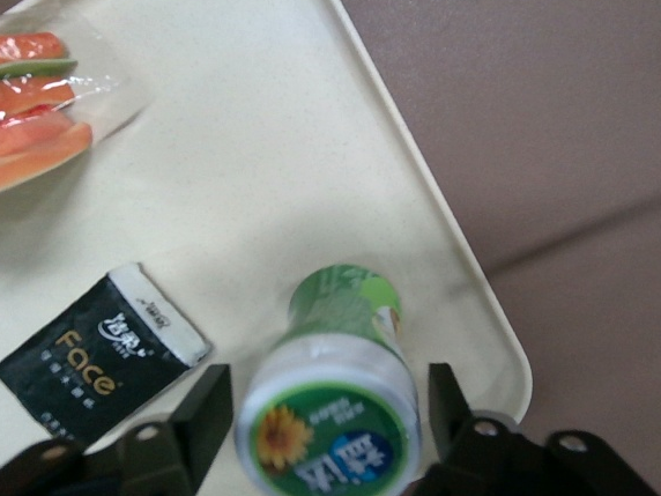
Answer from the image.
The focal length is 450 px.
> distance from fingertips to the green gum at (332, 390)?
About 0.034 meters
